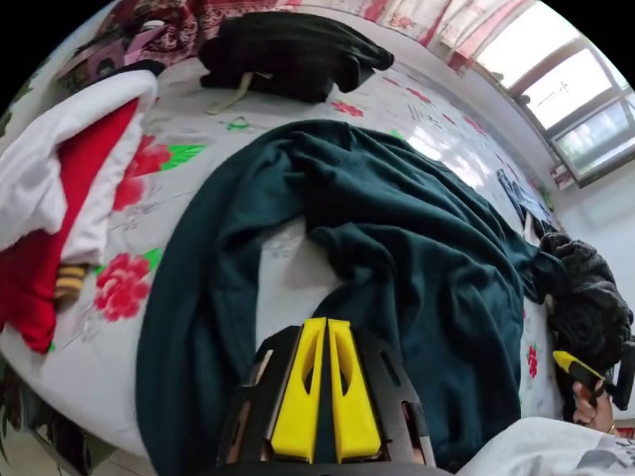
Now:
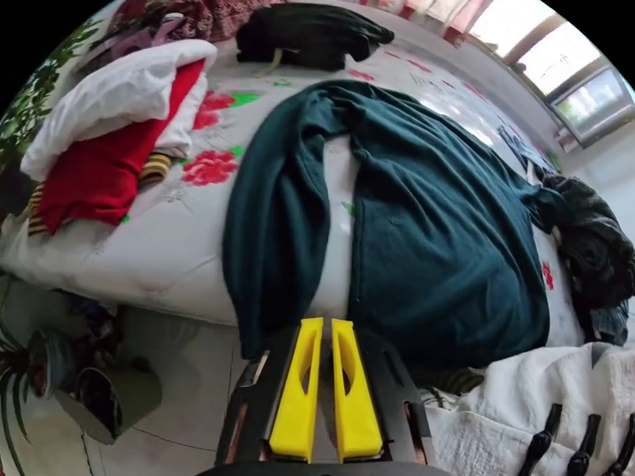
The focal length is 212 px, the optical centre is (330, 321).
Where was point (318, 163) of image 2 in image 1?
[248, 283]
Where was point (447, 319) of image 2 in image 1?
hidden
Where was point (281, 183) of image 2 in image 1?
[191, 338]
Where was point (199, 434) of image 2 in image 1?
hidden
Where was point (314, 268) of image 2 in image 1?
hidden
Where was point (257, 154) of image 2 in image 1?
[167, 276]
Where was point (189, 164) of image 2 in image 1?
[103, 275]
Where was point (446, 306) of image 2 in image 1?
hidden
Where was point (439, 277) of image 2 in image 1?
hidden
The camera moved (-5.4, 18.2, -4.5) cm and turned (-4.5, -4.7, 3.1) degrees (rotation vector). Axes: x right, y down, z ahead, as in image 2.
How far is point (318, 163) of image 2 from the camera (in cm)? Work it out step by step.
In image 1: (248, 283)
Lens distortion: too large to triangulate
Estimated depth: about 25.9 cm
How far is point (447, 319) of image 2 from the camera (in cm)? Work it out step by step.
In image 1: hidden, so can't triangulate
Estimated depth: about 28.3 cm
